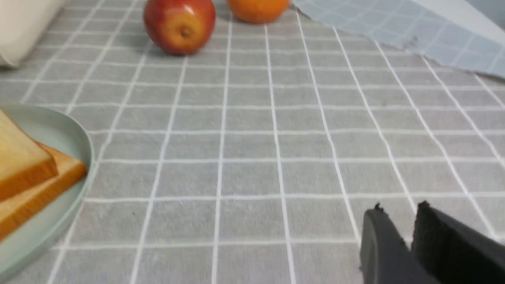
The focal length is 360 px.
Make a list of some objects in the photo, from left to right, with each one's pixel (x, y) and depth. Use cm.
bread slice: [15, 211]; 22.6 cm
white container: [23, 23]; 36.1 cm
bread slice: [24, 165]; 22.8 cm
light green plate: [55, 129]; 29.7 cm
red apple: [177, 27]; 38.1 cm
light blue cloth: [407, 25]; 50.4 cm

